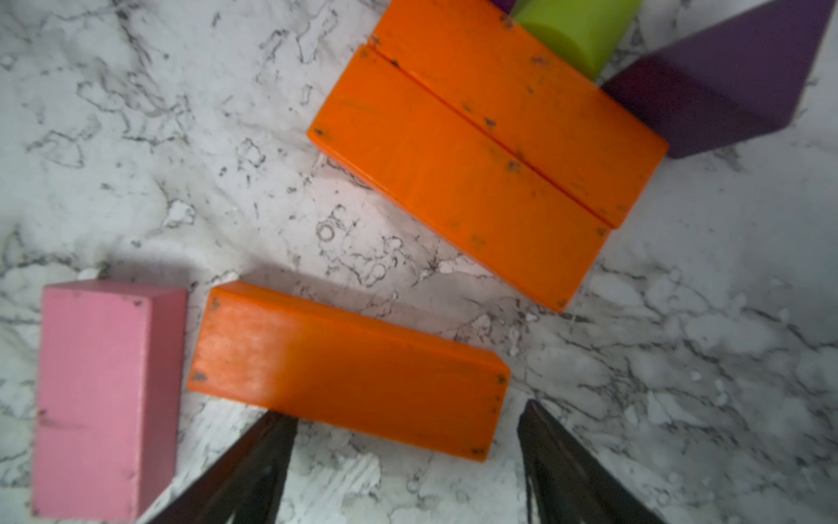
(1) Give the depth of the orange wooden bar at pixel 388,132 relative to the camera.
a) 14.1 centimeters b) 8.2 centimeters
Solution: b)
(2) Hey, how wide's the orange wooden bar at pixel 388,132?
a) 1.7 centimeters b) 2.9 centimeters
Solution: b)
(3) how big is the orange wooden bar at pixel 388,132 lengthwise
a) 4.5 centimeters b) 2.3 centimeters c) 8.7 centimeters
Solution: c)
